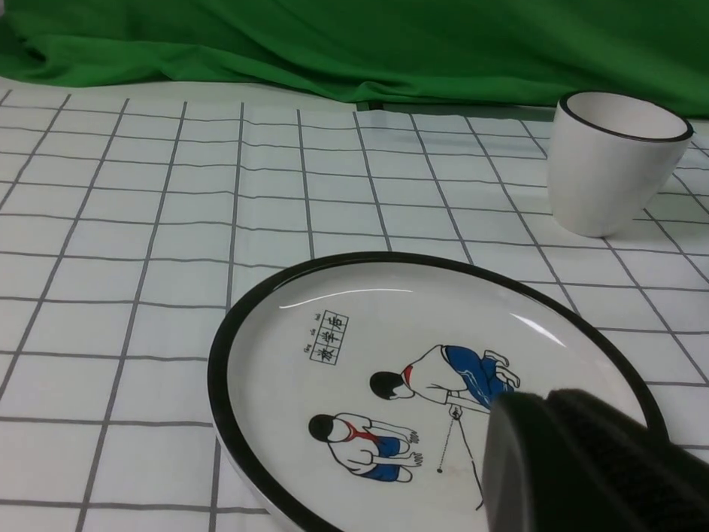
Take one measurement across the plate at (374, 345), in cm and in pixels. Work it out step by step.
Physical span ≈ 18.6 cm
Edges: (208, 392), (649, 392)
Apparent span = 649 - 208 = 441 px
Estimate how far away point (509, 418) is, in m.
0.11
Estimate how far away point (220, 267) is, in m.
0.38
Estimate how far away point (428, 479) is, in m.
0.26
